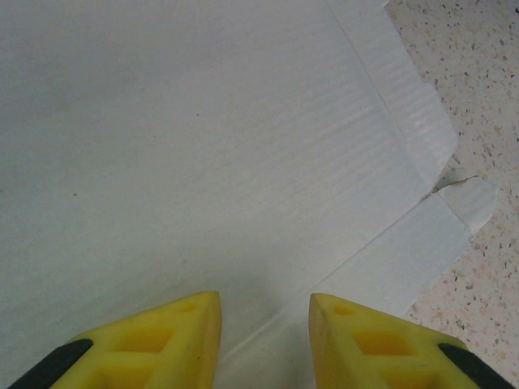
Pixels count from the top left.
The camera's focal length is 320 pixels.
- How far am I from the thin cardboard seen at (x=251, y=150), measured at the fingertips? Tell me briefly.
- approx 5.3 centimetres
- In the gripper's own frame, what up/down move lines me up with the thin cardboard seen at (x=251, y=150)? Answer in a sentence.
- It's 3.6 centimetres up in the gripper's frame.
